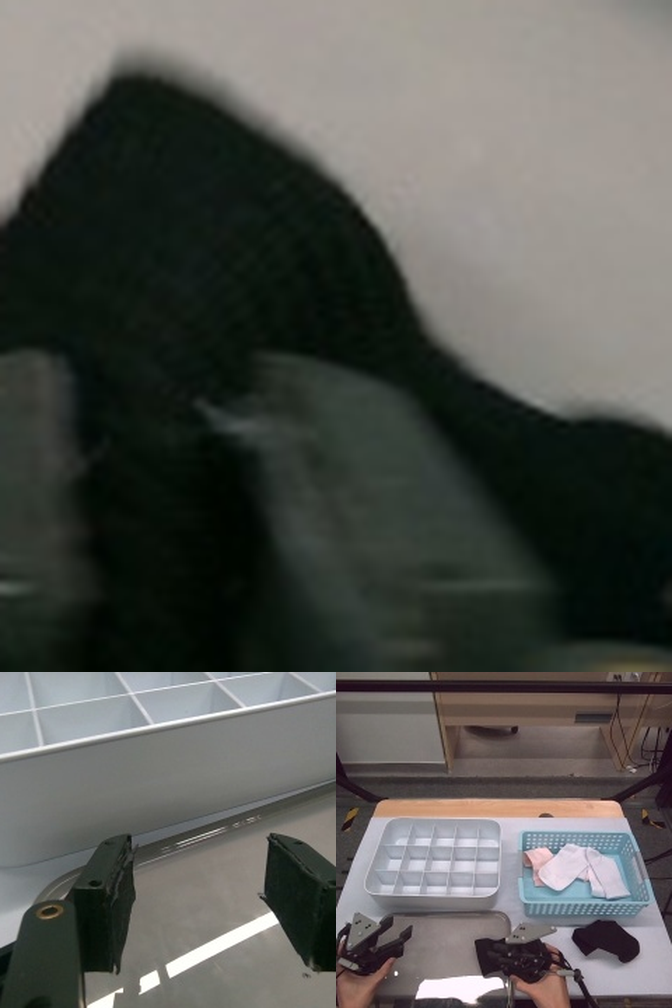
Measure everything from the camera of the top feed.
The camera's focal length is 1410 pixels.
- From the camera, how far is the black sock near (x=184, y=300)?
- 0.11 m
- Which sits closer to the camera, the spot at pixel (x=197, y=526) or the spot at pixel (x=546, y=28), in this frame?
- the spot at pixel (x=197, y=526)
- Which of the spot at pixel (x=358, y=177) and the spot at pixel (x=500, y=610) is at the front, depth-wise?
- the spot at pixel (x=500, y=610)
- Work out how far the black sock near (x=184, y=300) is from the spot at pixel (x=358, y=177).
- 0.06 m
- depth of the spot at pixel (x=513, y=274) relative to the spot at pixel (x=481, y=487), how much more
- 0.06 m
